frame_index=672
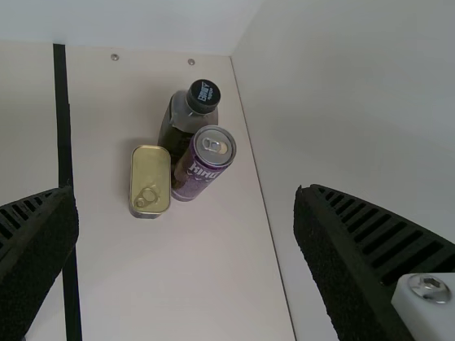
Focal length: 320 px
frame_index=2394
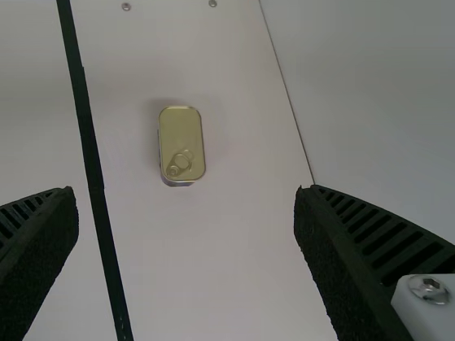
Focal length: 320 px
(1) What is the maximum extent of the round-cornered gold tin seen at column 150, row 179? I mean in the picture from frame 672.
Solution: around 4.1 inches
